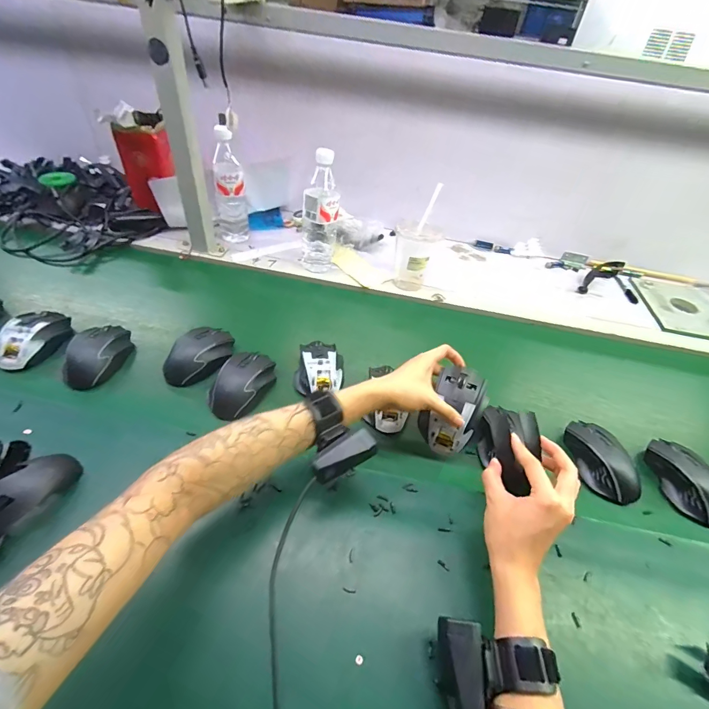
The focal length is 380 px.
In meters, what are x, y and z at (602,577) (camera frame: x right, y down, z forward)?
(0.276, 0.249, 0.424)

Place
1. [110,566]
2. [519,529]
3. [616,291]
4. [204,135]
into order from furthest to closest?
[616,291], [204,135], [519,529], [110,566]

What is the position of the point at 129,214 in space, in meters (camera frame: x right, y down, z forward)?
(-0.483, -0.301, 0.819)

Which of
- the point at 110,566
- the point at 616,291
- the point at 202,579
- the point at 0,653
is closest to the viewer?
the point at 0,653

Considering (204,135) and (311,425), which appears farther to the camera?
(204,135)

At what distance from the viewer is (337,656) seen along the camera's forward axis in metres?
0.346

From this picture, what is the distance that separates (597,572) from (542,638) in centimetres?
15.0

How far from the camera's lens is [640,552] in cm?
44.5

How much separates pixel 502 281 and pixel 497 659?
0.723 m

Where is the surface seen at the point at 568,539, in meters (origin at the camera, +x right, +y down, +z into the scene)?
(0.247, 0.214, 0.440)

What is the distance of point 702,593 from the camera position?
1.375 ft

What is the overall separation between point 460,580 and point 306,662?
6.70 inches

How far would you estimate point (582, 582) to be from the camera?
416mm

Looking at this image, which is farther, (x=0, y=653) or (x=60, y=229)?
(x=60, y=229)

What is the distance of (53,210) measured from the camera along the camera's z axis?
81.3 cm

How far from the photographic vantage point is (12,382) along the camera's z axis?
53.2 centimetres

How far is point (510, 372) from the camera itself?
908 mm

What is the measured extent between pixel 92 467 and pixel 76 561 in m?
0.356

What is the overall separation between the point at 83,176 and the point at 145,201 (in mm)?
169

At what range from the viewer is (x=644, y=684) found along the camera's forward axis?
1.181 ft

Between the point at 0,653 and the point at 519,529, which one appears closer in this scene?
the point at 0,653

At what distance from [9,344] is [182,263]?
1.065ft

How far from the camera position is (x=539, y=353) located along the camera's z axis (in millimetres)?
875
